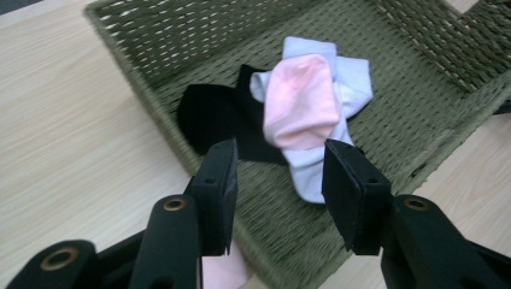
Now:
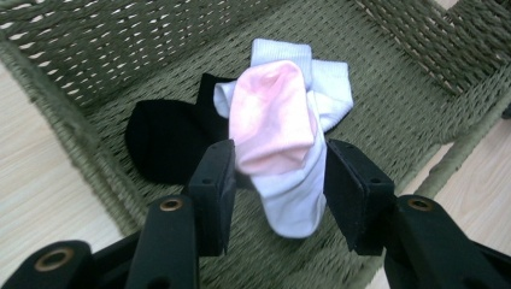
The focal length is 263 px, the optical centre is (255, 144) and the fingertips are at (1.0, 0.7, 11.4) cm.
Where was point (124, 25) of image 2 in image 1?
[183, 21]
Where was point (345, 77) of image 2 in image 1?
[366, 73]
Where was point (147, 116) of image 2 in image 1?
[195, 97]
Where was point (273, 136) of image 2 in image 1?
[303, 115]
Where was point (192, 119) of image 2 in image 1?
[232, 102]
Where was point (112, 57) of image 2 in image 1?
[170, 47]
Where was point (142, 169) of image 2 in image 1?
[191, 141]
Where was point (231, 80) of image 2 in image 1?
[266, 70]
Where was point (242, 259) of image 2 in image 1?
[271, 222]
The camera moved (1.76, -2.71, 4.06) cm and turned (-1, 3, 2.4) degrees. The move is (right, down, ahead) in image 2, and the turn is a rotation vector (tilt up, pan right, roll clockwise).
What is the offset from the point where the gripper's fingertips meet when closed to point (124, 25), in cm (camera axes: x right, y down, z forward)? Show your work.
In image 1: (183, 21)
Lens distortion: small
Without the rotation = (183, 21) rotated by (1, -3, -2.4) degrees = (162, 17)
Shift in x = 162 - 124 = 38 px
Pixels from centre = 162 - 255 = -93 px
Depth = (focal length * move right - pixels from centre * move ahead) / shift = (263 * 1.76 - (-93) * 4.06) / 38 = (462.88 - (-377.58)) / 38 = 840.46 / 38 = 22.1 cm
Right of the camera = (x - centre x) * depth / focal length = (124 - 255) * 22.1 / 263 = -11.0 cm
Down from the camera = (y - centre y) * depth / focal length = (25 - 144) * 22.1 / 263 = -10.0 cm
Offset = (right, down, depth) - fingertips = (-11.0, -10.0, 22.1) - (1.0, 0.7, 11.4) = (-12.0, -10.7, 10.7) cm
Between the fingers? no
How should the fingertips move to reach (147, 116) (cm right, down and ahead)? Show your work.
In image 1: (195, 97)
Lens distortion: small
Without the rotation = (195, 97) rotated by (1, -3, -2.4) degrees = (178, 94)
Shift in x = 178 - 147 = 31 px
Pixels from centre = 178 - 255 = -77 px
Depth = (focal length * move right - pixels from centre * move ahead) / shift = (263 * 1.76 - (-77) * 4.06) / 31 = (462.88 - (-312.62)) / 31 = 775.5 / 31 = 25.0 cm
Right of the camera = (x - centre x) * depth / focal length = (147 - 255) * 25.0 / 263 = -10.3 cm
Down from the camera = (y - centre y) * depth / focal length = (116 - 144) * 25.0 / 263 = -2.7 cm
Offset = (right, down, depth) - fingertips = (-10.3, -2.7, 25.0) - (1.0, 0.7, 11.4) = (-11.3, -3.4, 13.6) cm
Between the fingers? no
